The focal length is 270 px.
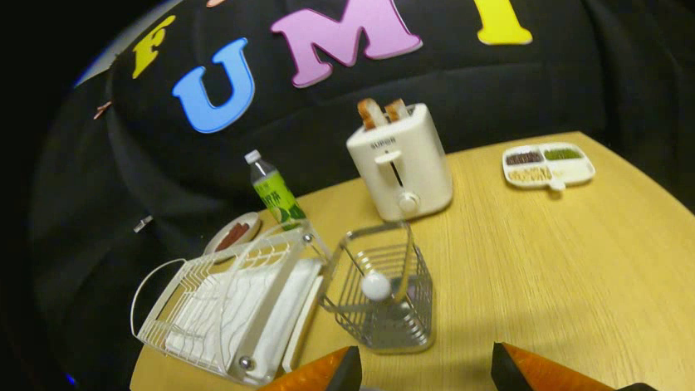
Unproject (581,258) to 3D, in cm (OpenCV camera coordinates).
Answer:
(24.1, 6.7, 19.8)

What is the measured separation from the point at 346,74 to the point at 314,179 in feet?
1.150

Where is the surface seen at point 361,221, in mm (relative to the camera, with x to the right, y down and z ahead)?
(25, 52, 478)

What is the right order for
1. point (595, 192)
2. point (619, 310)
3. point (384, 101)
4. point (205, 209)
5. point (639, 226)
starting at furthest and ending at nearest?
point (205, 209)
point (384, 101)
point (595, 192)
point (639, 226)
point (619, 310)

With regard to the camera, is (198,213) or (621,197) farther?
(198,213)

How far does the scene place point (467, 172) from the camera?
0.494 metres

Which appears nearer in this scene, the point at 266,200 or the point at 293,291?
the point at 293,291

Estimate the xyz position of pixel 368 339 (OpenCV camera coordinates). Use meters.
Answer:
(0.012, 0.146, 0.213)

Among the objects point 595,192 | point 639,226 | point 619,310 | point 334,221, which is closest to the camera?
point 619,310

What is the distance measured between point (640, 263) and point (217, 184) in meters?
1.061

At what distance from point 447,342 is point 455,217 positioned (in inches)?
8.77

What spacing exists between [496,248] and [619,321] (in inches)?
6.89

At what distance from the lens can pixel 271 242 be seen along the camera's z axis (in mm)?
415

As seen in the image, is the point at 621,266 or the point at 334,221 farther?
the point at 334,221

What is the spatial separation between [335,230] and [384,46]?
0.519 metres

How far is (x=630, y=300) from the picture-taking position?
0.122 m

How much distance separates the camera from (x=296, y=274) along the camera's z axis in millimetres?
397

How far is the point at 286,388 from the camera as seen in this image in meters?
0.088

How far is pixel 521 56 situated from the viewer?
1.725 feet

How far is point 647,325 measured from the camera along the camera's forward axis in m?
0.090

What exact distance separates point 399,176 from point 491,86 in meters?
0.459

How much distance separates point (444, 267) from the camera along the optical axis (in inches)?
11.36

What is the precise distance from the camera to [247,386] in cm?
24.3
